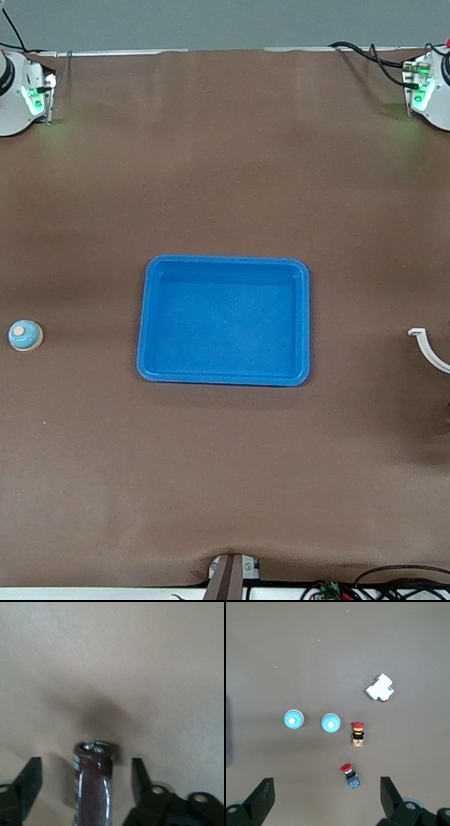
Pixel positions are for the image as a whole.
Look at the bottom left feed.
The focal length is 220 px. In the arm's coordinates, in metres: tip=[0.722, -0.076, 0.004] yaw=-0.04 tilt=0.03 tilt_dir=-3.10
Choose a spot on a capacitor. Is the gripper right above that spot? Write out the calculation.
Capacitor: pixel (93, 783)
Going straight down, the gripper lands at: (86, 775)
Offset right in the picture ~ 0.007 m
Offset up in the picture ~ 0.006 m, ignoring height (the point only appears below the landing spot because of the viewpoint)
Picture right, in the arm's axes = (cos(yaw), sin(yaw)) = (cos(-0.04), sin(-0.04)) = (0.999, -0.040)
Picture up, in the arm's axes = (-sin(yaw), cos(yaw)) = (0.040, 0.999)
Move = offset right * picture right + offset up * picture up = 0.007 * (0.999, -0.040) + 0.006 * (0.040, 0.999) = (0.007, 0.006) m
Goal = tip + move = (0.722, -0.076) + (0.007, 0.006) = (0.729, -0.070) m
Length of the move = sqrt(0.007**2 + 0.006**2) = 0.009 m
Lined up (within 0.02 m)? 0.009 < 0.02, so yes
